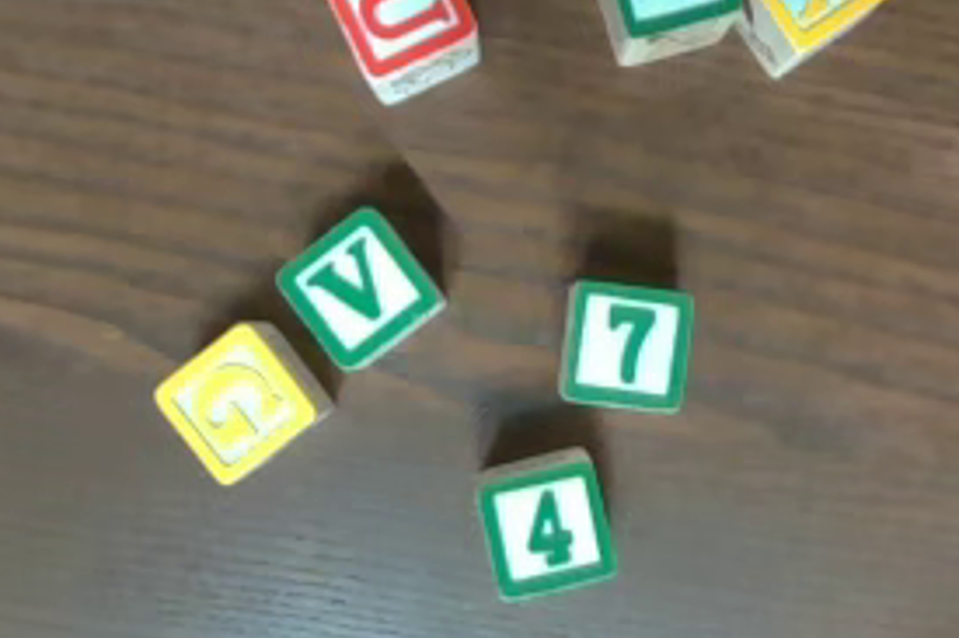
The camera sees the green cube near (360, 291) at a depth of 0.280 meters.
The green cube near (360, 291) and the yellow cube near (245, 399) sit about 0.039 meters from each other.
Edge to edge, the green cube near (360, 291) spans 0.032 meters.
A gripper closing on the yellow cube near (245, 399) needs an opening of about 0.034 meters.
